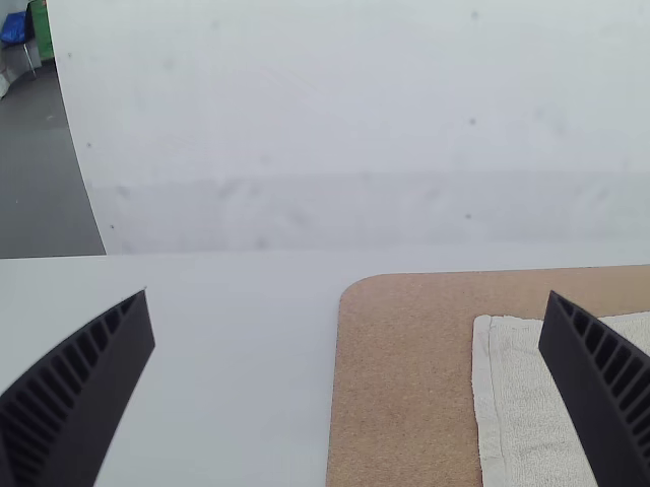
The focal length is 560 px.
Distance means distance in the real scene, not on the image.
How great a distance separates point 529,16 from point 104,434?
686mm

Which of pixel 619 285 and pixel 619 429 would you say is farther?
pixel 619 285

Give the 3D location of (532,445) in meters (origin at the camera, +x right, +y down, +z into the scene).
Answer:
(0.115, 0.121, 0.317)

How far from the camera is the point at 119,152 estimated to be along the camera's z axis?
76.8 cm

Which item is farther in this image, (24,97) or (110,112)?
(24,97)

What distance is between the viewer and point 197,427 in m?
0.35

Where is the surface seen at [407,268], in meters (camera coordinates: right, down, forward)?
(0.049, 0.013, 0.478)

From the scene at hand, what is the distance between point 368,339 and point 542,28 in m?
0.48

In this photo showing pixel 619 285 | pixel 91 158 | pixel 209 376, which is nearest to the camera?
pixel 209 376

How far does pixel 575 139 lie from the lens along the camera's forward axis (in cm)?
72.6

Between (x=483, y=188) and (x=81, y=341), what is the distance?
734mm

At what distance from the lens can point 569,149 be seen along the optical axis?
0.74 metres

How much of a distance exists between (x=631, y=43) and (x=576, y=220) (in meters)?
0.30

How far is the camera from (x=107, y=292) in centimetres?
47.1

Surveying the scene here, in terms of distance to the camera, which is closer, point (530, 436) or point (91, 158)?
point (530, 436)

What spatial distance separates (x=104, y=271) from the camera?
0.50m

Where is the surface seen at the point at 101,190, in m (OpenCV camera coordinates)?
(-0.396, -0.100, 0.807)

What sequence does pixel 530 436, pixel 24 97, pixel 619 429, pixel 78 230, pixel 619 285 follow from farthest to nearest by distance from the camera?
pixel 24 97, pixel 78 230, pixel 619 285, pixel 530 436, pixel 619 429

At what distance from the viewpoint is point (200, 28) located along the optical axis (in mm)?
653

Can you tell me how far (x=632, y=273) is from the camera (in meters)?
0.45

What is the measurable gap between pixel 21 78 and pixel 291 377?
190.59 inches

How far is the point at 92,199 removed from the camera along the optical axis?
81.9 centimetres

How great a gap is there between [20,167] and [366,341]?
3.03 m
